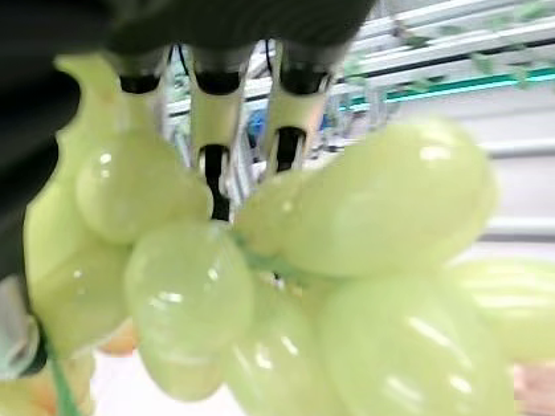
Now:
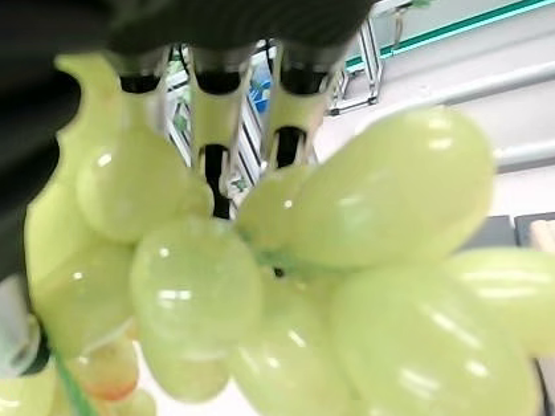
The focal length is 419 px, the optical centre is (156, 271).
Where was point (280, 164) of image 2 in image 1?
on the gripper
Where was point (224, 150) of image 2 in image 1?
on the gripper
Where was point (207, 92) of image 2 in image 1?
on the gripper
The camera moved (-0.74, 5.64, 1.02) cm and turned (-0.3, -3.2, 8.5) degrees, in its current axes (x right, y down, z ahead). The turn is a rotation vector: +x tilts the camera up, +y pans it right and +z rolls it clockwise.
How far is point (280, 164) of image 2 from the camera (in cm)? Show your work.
In image 1: it moves with the camera, so can't triangulate
Estimated depth ≈ 13.3 cm
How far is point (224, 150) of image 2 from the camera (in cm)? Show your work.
In image 1: it moves with the camera, so can't triangulate
Estimated depth ≈ 13.9 cm
